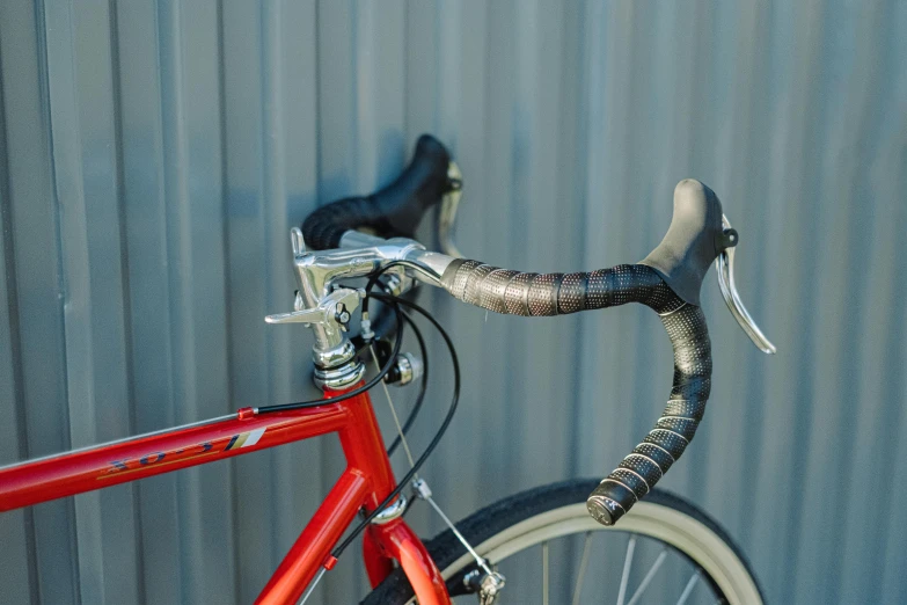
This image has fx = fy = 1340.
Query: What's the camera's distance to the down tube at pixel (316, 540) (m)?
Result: 0.942 meters
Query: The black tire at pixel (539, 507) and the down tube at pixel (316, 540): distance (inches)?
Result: 7.8 inches
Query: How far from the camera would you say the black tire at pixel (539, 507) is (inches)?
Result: 41.5 inches
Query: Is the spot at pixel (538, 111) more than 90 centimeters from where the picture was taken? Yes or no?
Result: yes
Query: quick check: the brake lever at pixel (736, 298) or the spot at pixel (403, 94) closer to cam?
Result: the brake lever at pixel (736, 298)
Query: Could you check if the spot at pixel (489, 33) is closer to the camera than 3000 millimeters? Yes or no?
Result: yes
